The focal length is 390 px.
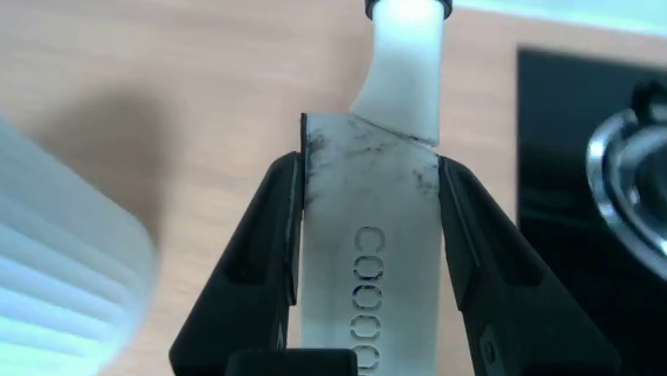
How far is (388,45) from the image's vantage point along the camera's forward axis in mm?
129

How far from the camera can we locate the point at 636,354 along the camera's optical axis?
1.088 feet

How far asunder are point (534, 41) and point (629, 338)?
1.213ft

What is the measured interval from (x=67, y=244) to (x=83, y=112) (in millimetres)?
308

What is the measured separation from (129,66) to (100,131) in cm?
11.2

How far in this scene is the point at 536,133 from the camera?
1.455 feet

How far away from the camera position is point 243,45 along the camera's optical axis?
1.730ft

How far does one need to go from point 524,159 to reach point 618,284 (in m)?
0.152

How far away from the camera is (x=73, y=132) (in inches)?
18.34

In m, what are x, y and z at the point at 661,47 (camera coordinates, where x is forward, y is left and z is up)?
(0.485, -0.429, 0.183)

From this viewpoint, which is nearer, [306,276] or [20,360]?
[306,276]

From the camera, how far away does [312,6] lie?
542 mm

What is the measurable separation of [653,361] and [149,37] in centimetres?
68.8

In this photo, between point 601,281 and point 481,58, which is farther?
point 481,58

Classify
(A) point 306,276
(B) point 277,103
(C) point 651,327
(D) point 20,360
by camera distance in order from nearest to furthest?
(A) point 306,276
(D) point 20,360
(C) point 651,327
(B) point 277,103

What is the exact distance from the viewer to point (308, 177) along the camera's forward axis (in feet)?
0.412

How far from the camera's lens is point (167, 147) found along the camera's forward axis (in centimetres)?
44.6

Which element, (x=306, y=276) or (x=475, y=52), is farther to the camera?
(x=475, y=52)

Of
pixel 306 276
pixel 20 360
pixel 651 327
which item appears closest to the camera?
pixel 306 276

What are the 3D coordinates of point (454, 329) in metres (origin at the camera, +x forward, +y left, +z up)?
(0.331, -0.104, -0.122)

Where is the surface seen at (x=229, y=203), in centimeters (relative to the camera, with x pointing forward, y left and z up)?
(40.9, 11.0, -1.6)

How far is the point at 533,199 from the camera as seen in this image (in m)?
0.406

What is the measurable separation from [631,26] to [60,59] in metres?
0.776
